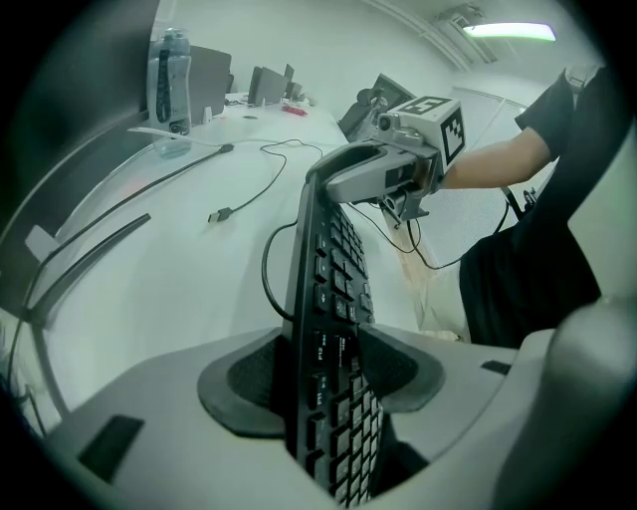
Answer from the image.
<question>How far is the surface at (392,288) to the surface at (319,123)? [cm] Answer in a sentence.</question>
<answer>distance from the surface at (392,288) to the surface at (319,123) is roughly 104.0 cm</answer>
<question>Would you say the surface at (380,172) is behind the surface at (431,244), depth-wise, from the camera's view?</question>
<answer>No</answer>
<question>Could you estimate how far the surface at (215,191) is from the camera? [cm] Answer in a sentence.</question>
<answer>The depth of the surface at (215,191) is 19.9 cm.</answer>
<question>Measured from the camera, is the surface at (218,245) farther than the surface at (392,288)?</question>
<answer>No</answer>
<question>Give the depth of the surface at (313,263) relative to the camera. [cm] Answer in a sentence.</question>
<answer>From where the picture was taken, the surface at (313,263) is about 11.1 cm away.</answer>
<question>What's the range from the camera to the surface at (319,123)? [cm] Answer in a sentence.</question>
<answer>Relative to the camera, the surface at (319,123) sits at a depth of 77.0 cm.</answer>
